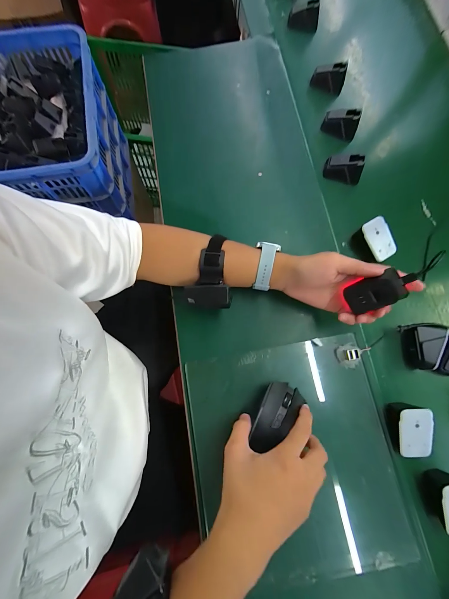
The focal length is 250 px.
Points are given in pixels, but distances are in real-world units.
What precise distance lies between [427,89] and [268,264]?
0.824 metres

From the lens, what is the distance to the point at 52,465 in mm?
255

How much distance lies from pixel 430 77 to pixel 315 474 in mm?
1014

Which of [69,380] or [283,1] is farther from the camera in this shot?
[283,1]

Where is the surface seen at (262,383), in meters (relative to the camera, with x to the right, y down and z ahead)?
(0.059, 0.129, 0.381)

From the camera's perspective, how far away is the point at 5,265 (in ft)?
0.662

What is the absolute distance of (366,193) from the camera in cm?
101.4

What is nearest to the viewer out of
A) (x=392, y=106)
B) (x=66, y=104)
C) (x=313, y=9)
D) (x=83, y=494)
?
(x=83, y=494)

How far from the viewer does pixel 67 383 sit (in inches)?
11.48

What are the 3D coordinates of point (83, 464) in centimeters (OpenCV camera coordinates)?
(-17.0, 19.8, 29.6)

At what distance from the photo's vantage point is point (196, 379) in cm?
38.4

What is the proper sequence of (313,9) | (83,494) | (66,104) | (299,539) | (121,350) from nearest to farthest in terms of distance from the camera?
1. (83,494)
2. (299,539)
3. (121,350)
4. (313,9)
5. (66,104)

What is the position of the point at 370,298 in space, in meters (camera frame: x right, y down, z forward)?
(0.183, -0.001, 0.309)

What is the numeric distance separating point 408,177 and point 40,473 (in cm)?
119.0

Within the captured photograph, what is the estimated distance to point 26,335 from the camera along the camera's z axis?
0.738 feet

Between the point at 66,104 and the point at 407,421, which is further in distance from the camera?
the point at 66,104

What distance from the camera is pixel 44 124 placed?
572 mm

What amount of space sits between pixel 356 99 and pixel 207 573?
32.82 inches

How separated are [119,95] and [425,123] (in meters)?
1.292

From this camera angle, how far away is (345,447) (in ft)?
1.236

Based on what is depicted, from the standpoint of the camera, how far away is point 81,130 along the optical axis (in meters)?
0.599

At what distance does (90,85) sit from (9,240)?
599 millimetres

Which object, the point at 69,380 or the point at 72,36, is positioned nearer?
the point at 69,380
